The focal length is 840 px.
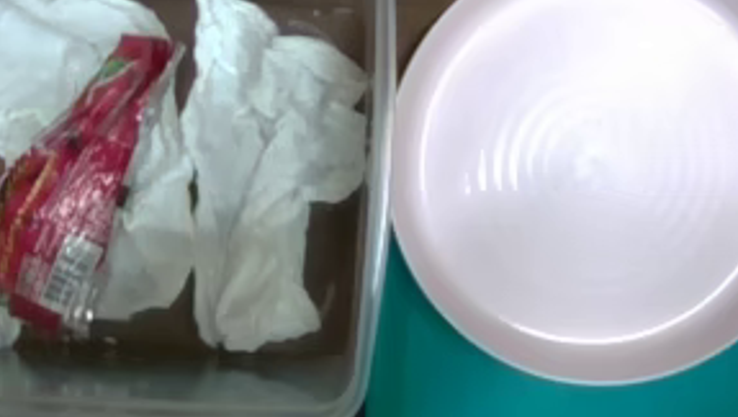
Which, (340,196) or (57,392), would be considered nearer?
(57,392)

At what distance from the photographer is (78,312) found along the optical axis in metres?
0.360

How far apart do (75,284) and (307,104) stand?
0.124m

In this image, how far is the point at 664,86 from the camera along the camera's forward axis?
365 mm

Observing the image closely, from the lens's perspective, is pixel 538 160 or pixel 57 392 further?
pixel 538 160

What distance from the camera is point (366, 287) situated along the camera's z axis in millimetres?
287

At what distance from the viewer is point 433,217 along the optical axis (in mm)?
365

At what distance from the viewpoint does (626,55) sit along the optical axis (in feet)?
1.202

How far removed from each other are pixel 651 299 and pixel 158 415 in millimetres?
215

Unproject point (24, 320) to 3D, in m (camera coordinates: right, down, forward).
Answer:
(-0.142, 0.046, 0.348)

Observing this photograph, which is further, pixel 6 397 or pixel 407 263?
pixel 407 263

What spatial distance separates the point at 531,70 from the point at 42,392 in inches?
9.37

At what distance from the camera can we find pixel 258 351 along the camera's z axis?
376 millimetres

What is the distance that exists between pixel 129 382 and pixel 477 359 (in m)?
0.150

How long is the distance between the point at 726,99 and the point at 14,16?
1.020ft

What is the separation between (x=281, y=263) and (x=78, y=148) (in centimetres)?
9.6

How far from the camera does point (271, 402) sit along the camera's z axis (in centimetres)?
30.6

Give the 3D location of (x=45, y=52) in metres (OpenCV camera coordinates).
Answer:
(-0.140, -0.067, 0.370)

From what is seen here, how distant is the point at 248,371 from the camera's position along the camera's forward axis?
1.180 ft

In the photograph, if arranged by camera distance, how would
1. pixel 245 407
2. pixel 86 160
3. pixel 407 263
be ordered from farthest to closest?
pixel 407 263 → pixel 86 160 → pixel 245 407

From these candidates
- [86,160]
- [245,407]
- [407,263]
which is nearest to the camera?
[245,407]

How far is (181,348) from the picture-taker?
379mm

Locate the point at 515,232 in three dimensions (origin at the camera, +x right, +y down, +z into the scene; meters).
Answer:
(0.065, 0.011, 0.370)
